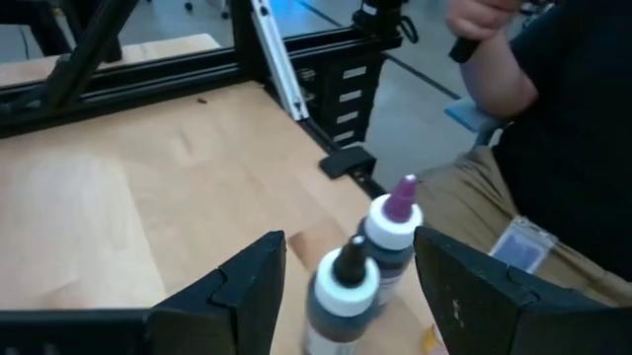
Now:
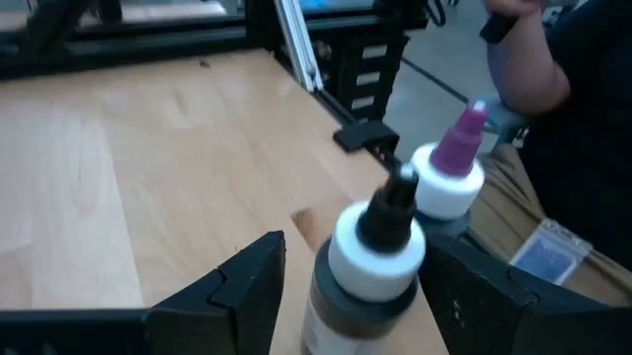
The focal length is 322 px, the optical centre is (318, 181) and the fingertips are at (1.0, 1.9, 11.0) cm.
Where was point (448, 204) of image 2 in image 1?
[397, 241]
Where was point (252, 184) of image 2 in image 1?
[253, 214]
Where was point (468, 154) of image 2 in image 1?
[407, 207]
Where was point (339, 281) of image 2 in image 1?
[321, 304]
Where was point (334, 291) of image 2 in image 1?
[319, 309]
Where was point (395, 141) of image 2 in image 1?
[373, 163]
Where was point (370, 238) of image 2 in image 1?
[339, 277]
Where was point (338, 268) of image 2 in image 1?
[320, 296]
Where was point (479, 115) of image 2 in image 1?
[410, 183]
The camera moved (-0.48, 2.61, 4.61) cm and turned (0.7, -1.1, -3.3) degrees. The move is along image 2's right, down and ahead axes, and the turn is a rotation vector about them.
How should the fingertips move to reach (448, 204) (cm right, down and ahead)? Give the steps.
Same point in image 1: (397, 241)
Lens distortion: small
Without the rotation = (397, 241) rotated by (-0.7, 1.1, 3.3) degrees = (400, 250)
Shift in x = 400 - 448 = -48 px
Pixels from centre = 400 - 318 = 82 px
Depth = (focal length * move right - pixels from centre * move ahead) / shift = (322 * (-0.48) - 82 * 4.61) / (-48) = (-154.56 - 378.02) / (-48) = -532.58 / (-48) = 11.1 cm
Right of the camera = (x - centre x) * depth / focal length = (448 - 318) * 11.1 / 322 = 4.5 cm
Down from the camera = (y - centre y) * depth / focal length = (204 - 181) * 11.1 / 322 = 0.8 cm
From the fingertips = (right, down, depth) - fingertips = (4.5, 0.8, 11.1) - (1.0, 1.9, 11.0) = (3.5, -1.1, 0.1) cm
Is that point where the fingertips would close? maybe
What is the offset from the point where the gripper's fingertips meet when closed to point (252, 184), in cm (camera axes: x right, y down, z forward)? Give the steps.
Same point in image 1: (253, 214)
Lens distortion: small
Without the rotation = (253, 214) rotated by (-0.7, 1.1, 3.3) degrees = (257, 214)
Shift in y = 214 - 184 = 30 px
Pixels from centre = 214 - 181 = 33 px
Depth = (focal length * move down - pixels from centre * move ahead) / shift = (322 * 2.61 - 33 * 4.61) / 30 = (840.42 - 152.13) / 30 = 688.29 / 30 = 22.9 cm
Right of the camera = (x - centre x) * depth / focal length = (252 - 318) * 22.9 / 322 = -4.7 cm
Down from the camera = (y - centre y) * depth / focal length = (184 - 181) * 22.9 / 322 = 0.2 cm
From the fingertips = (right, down, depth) - fingertips = (-4.7, 0.2, 22.9) - (1.0, 1.9, 11.0) = (-5.7, -1.7, 11.9) cm
Is that point where the fingertips would close? no
